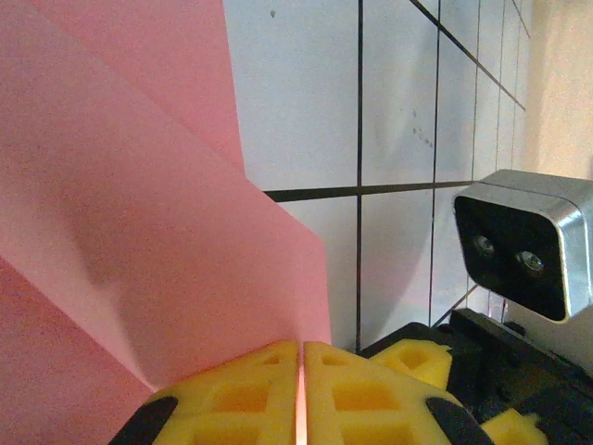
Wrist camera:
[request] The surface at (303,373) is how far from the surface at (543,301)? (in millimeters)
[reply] 93 millimeters
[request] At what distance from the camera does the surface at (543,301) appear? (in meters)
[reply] 0.123 meters
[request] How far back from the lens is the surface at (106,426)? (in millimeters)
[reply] 81 millimeters
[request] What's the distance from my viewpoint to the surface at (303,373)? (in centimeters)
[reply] 8.0 centimeters
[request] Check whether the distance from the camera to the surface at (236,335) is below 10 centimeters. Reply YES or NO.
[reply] YES
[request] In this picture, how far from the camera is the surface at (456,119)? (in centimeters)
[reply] 27.0 centimeters
